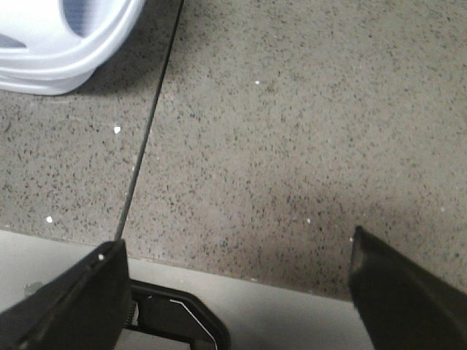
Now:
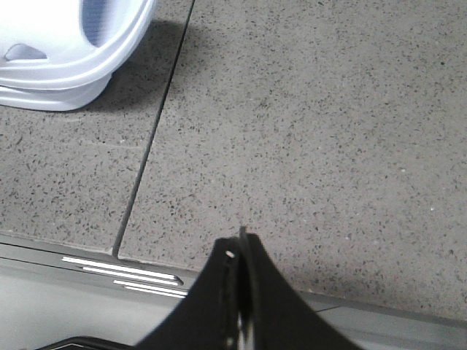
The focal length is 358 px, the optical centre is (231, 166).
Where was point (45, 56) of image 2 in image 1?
[25, 46]
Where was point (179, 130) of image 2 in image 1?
[178, 118]
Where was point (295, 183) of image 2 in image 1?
[300, 180]
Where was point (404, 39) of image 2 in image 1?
[434, 9]
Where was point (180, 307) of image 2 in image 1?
on the gripper
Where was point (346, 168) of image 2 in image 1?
[355, 164]
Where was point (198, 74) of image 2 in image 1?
[199, 51]
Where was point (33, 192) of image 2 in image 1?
[27, 186]
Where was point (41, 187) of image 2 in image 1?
[35, 180]
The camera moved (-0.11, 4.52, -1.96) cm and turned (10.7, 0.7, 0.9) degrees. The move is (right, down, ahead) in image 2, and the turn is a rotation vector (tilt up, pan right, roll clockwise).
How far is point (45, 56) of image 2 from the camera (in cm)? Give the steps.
In image 1: (25, 46)
Lens distortion: small
With the camera's turn undone = (25, 46) rotated by (-10.7, -0.7, -0.9) degrees = (27, 119)
Shift in y = 119 - 56 = 63 px
Pixels from centre = 119 - 166 = -47 px
Depth = (focal length * move down - pixels from centre * move ahead) / shift = (358 * 4.52 - (-47) * (-1.96)) / 63 = (1618.16 - 92.12) / 63 = 1526.04 / 63 = 24.2 cm
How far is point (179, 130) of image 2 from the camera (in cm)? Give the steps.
In image 1: (178, 118)
Lens distortion: small
With the camera's turn undone = (178, 118) rotated by (-10.7, -0.7, -0.9) degrees = (174, 186)
Shift in y = 186 - 130 = 56 px
Pixels from centre = 186 - 166 = 20 px
Depth = (focal length * move down - pixels from centre * move ahead) / shift = (358 * 4.52 - 20 * (-1.96)) / 56 = (1618.16 - (-39.2)) / 56 = 1657.36 / 56 = 29.6 cm
